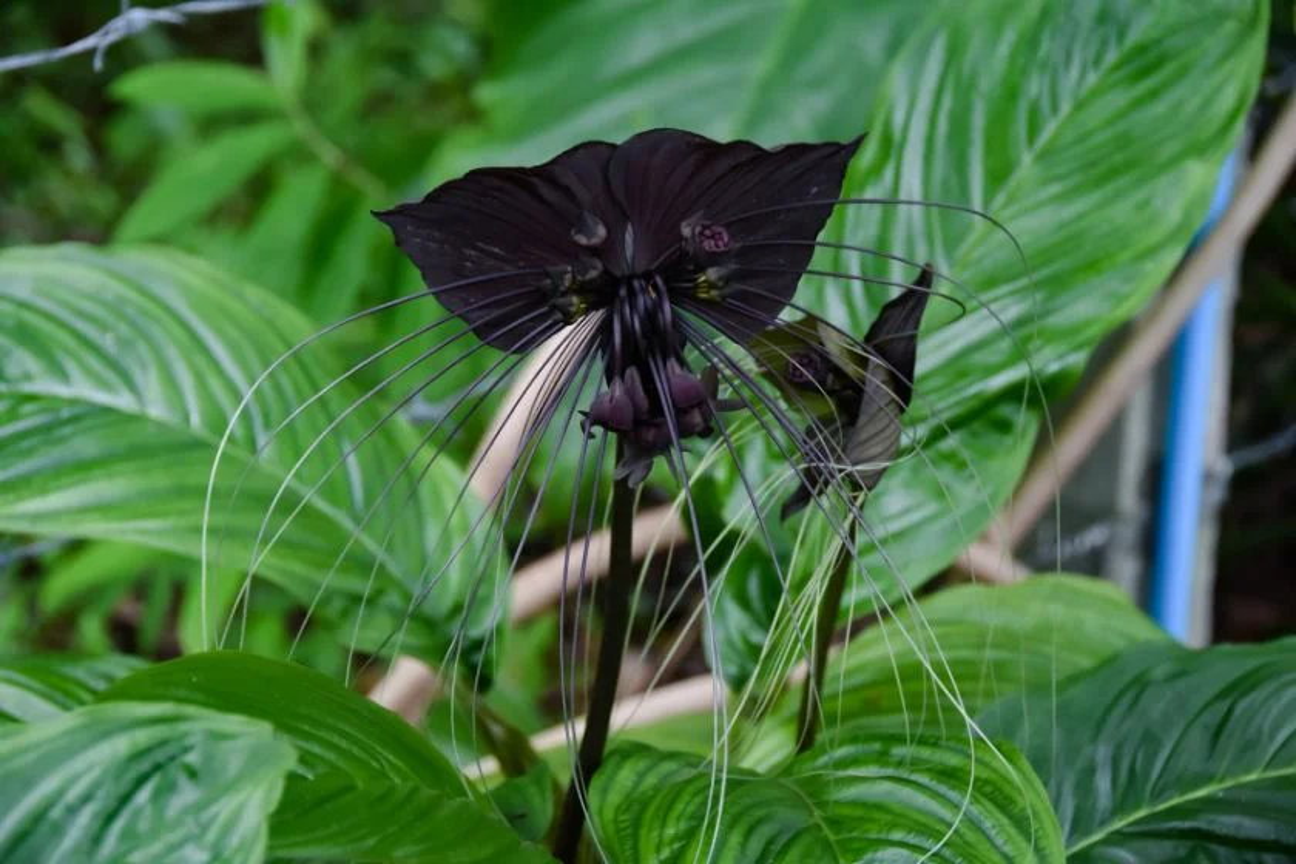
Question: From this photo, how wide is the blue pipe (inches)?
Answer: 0.9 in

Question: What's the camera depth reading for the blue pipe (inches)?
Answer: 50.5 in

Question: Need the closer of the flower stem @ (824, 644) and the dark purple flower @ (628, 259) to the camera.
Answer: The dark purple flower

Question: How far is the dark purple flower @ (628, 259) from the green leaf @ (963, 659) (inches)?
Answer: 13.2 in

